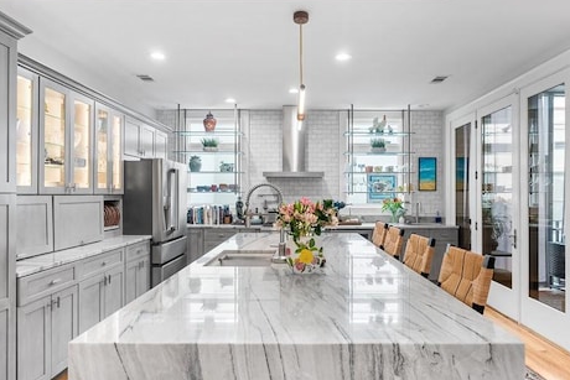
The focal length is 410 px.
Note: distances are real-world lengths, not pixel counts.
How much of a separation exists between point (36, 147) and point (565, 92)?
13.7ft

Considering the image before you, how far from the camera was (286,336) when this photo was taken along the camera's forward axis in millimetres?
1228

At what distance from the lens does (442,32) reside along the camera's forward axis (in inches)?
129

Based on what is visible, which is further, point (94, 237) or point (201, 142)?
point (201, 142)

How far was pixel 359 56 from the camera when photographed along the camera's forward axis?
3.88 metres

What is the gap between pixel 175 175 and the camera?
5.16 metres

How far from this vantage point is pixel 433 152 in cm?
641

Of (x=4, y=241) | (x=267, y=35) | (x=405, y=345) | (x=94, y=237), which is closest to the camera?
(x=405, y=345)

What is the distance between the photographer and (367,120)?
650 centimetres

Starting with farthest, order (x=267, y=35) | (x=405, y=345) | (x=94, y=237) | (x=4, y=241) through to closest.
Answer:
(x=94, y=237), (x=267, y=35), (x=4, y=241), (x=405, y=345)

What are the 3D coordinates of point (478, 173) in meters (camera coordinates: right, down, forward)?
(2.44, -0.20, 5.09)

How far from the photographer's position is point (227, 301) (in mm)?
1601

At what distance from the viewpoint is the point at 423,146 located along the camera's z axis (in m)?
6.42

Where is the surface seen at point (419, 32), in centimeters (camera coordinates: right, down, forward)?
(108, -127, 328)

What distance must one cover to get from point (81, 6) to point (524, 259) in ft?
14.4

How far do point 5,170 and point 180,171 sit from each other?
2.90m

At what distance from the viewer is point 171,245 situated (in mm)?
5004

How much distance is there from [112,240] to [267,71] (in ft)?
7.71

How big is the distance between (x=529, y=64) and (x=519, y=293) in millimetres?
2277

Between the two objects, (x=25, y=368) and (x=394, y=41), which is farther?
(x=394, y=41)

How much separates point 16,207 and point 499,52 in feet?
13.3

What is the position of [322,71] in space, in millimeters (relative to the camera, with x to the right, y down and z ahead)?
(406, -1261, 4365)

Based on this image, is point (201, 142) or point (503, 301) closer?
point (503, 301)
